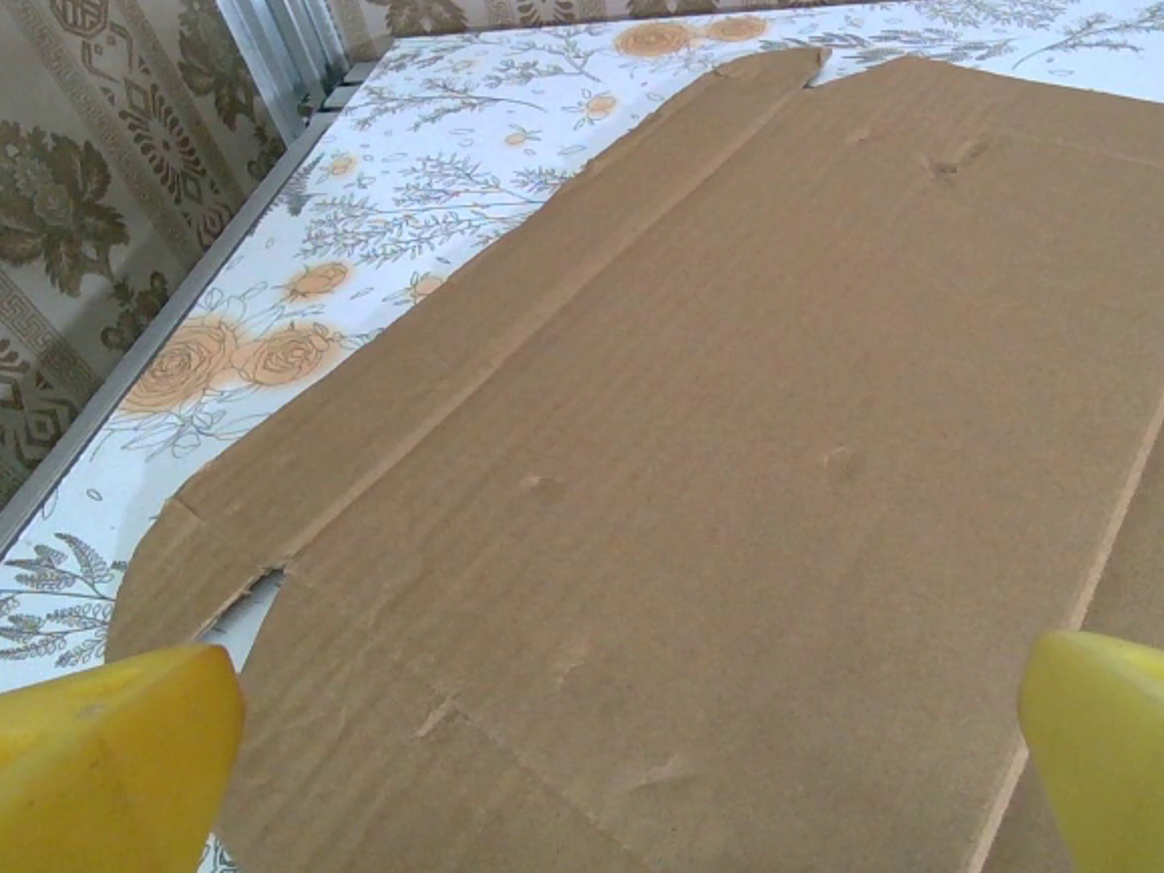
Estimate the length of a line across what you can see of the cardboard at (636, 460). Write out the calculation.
Physical size ≈ 25.1 cm
Endpoints: (213, 462), (1146, 459)
Size in the image = sqrt((1146 - 213)^2 + (462 - 459)^2) = 933 px
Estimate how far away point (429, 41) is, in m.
0.429
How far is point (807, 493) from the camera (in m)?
0.195
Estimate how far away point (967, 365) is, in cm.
21.7
